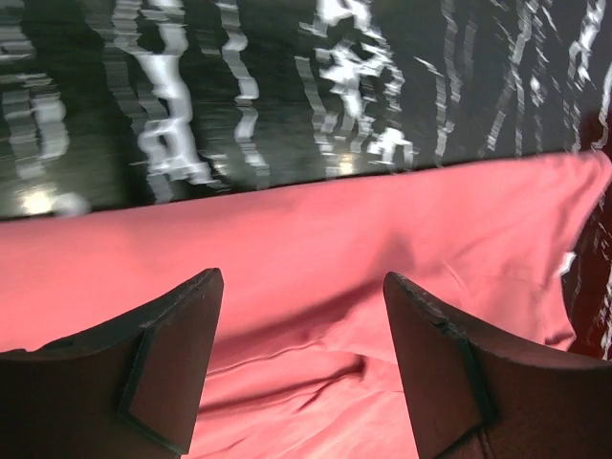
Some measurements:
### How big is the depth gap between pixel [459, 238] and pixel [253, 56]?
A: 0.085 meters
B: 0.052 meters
A: 0.085 meters

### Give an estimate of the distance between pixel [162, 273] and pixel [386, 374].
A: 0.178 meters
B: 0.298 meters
A: 0.178 meters

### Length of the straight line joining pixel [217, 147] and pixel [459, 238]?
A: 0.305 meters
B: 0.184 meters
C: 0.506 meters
B: 0.184 meters

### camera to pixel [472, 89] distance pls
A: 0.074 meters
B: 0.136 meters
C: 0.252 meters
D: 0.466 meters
C: 0.252 meters

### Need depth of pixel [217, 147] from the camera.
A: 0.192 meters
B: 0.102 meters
A: 0.192 meters

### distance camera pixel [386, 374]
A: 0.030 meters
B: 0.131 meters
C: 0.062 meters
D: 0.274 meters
D: 0.274 meters

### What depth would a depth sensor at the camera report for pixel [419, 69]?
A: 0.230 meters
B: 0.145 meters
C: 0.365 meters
A: 0.230 meters

